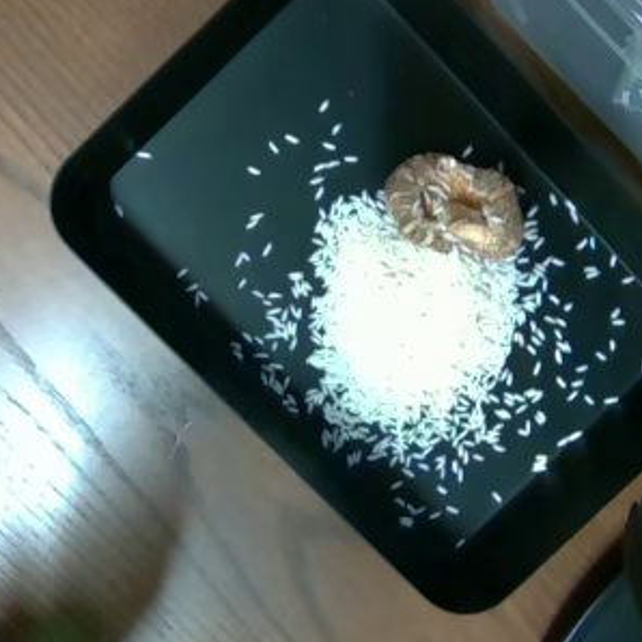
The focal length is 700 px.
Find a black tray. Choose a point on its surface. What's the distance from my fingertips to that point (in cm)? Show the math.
Where the fingertips would meet: pixel (293, 526), depth ≈ 9.5 cm
Black tray: pixel (345, 44), depth ≈ 32.1 cm
Forward = object depth - fingertip depth = 32.1 - 9.5 = 22.6 cm
Right of the fingertips ≈ 2.2 cm
Down from the fingertips ≈ -14.2 cm
Straight-line distance = √(forward² + right² + down²) = √(22.6² + 2.2² + (-14.2)²) = 26.8 cm
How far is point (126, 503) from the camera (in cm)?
34.3
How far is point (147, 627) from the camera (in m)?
0.350
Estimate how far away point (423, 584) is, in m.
0.326
